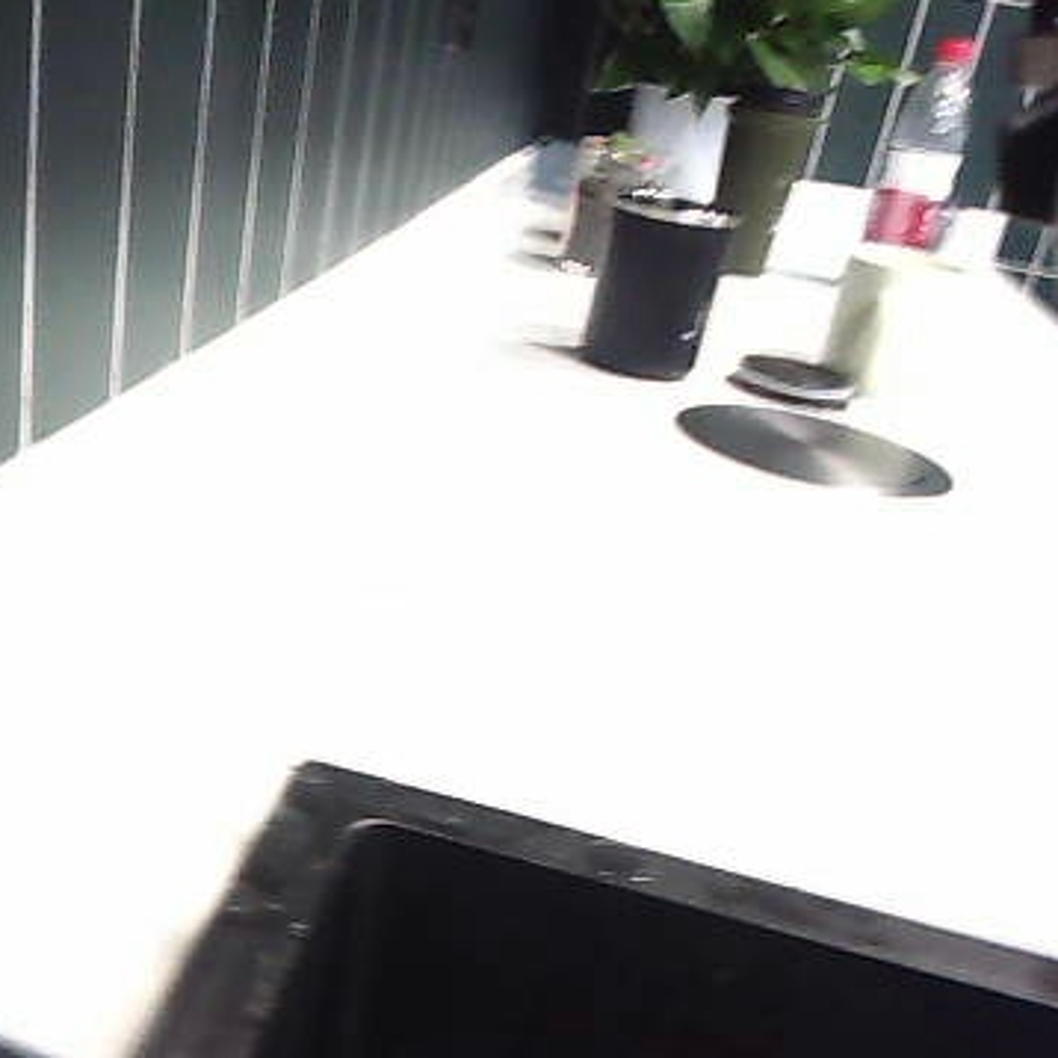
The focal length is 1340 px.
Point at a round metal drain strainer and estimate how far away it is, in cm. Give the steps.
Position in the image: (799, 444)
Edge pixels: (677, 422), (950, 477)
Size in the image = √((950 - 677)² + (477 - 422)²) = 278 px
Actual size ≈ 15.8 cm
Depth = focal length × actual size / size in the image = 1340 × 15.8 / 278 = 76.2 cm
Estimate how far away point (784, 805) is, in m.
0.428
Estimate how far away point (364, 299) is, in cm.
100.4
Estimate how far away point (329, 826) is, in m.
0.378
